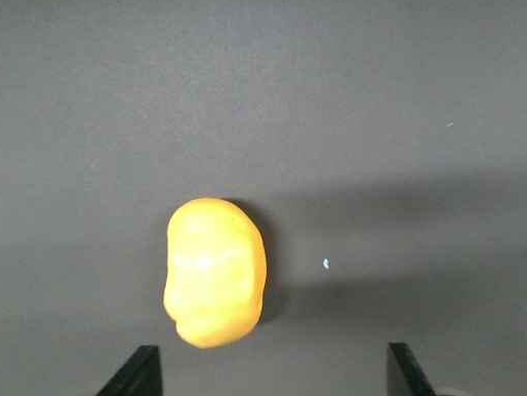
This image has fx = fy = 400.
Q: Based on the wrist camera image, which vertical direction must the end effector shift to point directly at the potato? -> Shift up.
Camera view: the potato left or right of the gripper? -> It's left for the potato.
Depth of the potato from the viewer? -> Around 236 millimetres.
